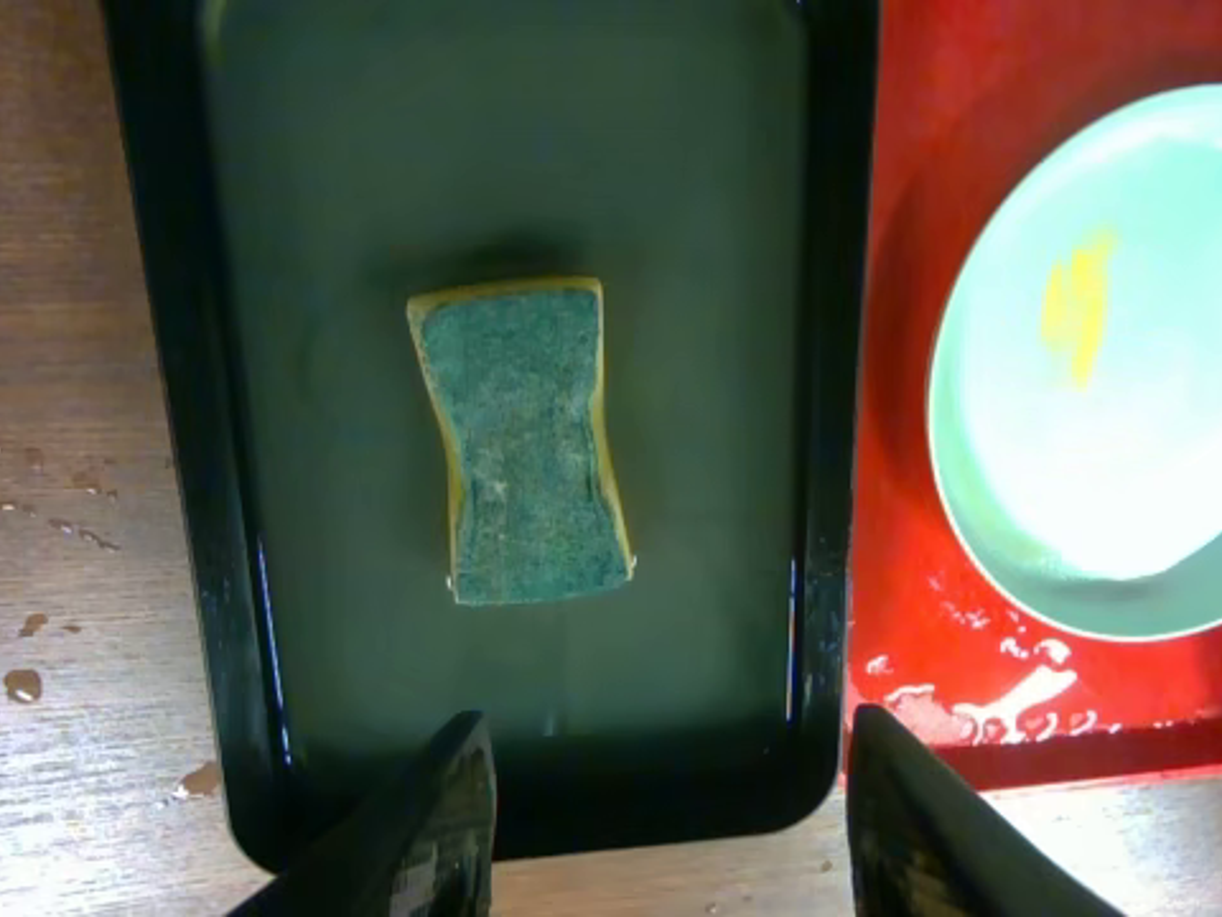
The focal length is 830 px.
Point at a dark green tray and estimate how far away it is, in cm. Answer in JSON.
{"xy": [395, 149], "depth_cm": 23.9}
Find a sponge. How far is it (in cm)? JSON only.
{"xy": [507, 334], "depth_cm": 23.2}
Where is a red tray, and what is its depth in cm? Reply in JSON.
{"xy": [1039, 704], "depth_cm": 32.1}
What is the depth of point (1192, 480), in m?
0.306
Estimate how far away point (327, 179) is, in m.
0.238
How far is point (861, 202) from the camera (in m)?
0.239
